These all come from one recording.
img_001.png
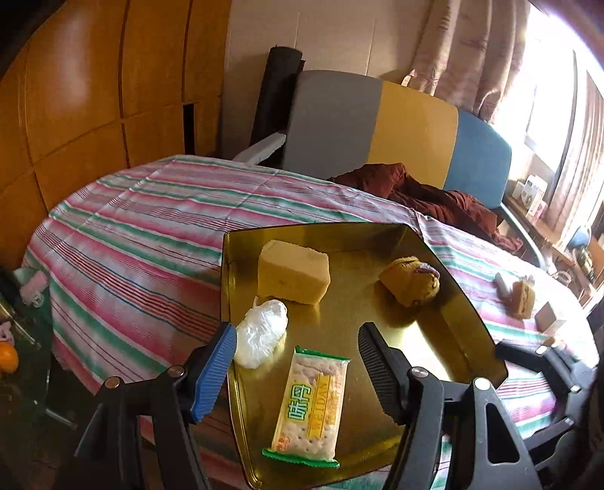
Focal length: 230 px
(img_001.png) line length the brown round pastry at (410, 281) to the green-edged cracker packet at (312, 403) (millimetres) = 187
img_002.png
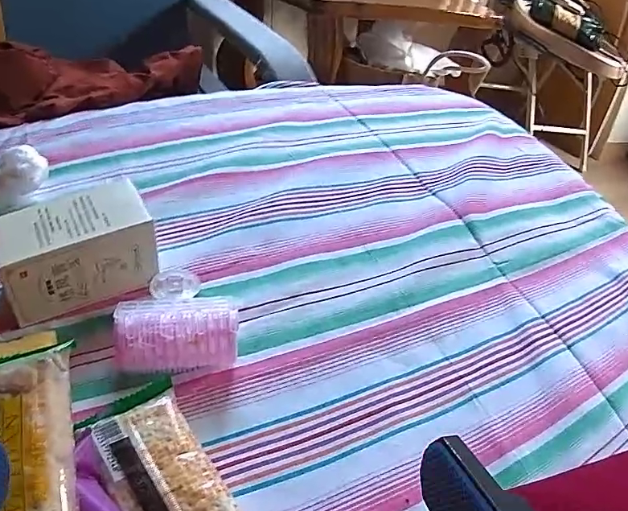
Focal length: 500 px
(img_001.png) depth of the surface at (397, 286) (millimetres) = 279
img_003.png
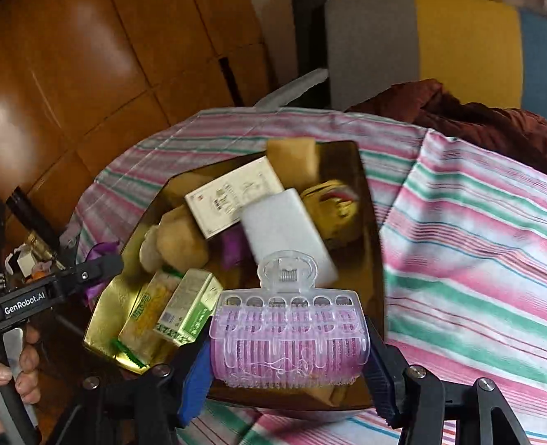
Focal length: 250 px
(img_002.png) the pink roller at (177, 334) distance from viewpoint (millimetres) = 242
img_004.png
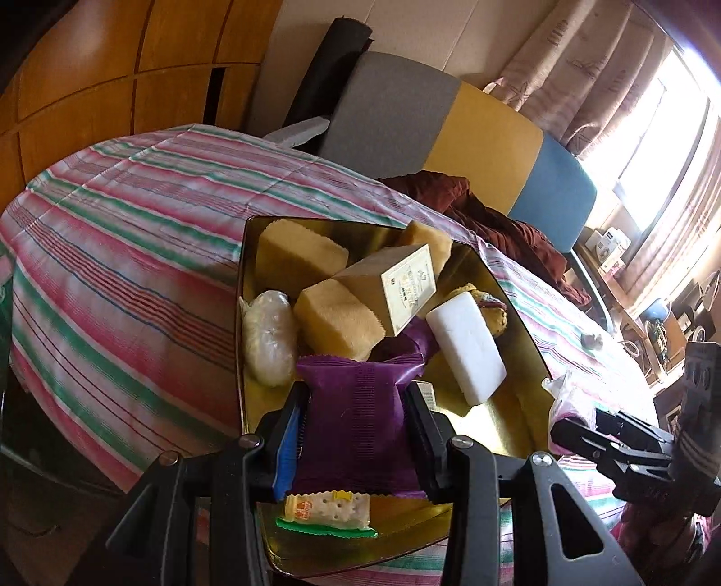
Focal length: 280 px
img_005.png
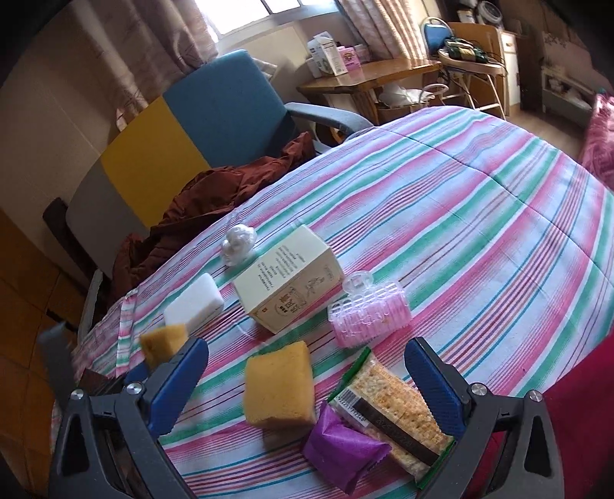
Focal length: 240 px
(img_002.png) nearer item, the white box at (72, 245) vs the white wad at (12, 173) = white box
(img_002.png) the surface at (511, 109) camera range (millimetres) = 1691
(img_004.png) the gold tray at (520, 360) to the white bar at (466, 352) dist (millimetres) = 95
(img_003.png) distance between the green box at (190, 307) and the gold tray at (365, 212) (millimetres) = 172
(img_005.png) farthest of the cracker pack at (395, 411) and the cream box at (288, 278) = cream box
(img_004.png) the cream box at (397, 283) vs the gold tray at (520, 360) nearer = cream box
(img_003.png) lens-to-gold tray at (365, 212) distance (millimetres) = 213
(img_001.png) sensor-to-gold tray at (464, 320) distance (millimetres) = 233
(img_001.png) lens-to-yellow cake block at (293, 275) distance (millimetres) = 249
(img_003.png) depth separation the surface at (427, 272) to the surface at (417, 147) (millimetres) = 137
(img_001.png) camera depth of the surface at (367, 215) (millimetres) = 442
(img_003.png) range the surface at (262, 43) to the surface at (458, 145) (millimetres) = 1323
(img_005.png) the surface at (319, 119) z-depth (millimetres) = 607
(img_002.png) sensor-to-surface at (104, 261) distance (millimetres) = 273
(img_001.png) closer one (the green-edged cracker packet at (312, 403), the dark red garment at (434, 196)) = green-edged cracker packet
